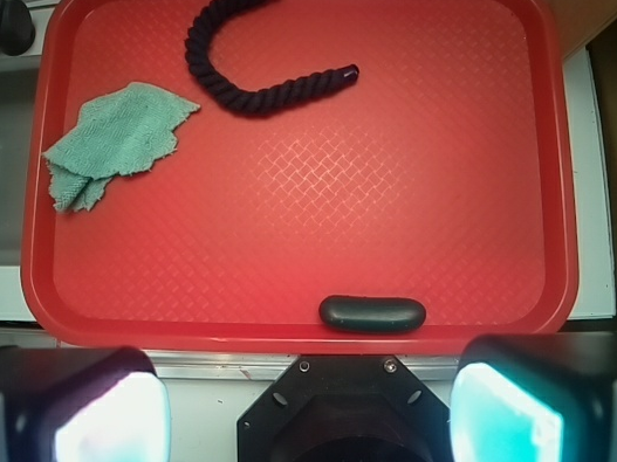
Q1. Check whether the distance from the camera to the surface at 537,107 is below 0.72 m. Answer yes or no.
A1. yes

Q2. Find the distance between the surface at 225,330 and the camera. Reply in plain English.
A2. The scene depth at the surface at 225,330 is 0.279 m.

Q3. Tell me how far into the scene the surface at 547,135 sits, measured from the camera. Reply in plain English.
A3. Seen from the camera, the surface at 547,135 lies at a depth of 0.296 m.

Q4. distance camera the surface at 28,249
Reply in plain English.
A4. The surface at 28,249 is at a depth of 0.274 m.

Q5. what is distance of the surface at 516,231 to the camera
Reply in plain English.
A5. From where the picture was taken, the surface at 516,231 is about 0.294 m away.

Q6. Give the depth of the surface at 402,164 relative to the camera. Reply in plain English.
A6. The surface at 402,164 is at a depth of 0.298 m.

